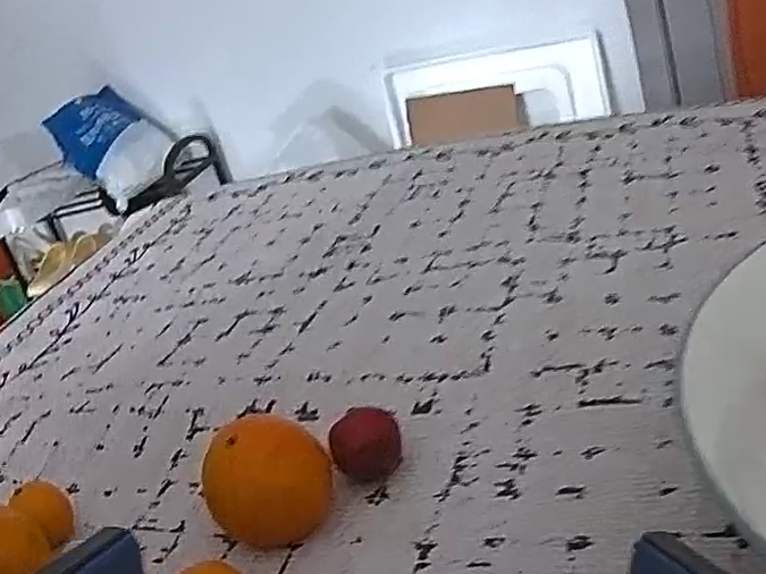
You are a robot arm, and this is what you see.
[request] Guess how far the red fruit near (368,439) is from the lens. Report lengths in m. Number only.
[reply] 0.261
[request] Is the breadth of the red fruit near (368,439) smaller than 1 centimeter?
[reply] No
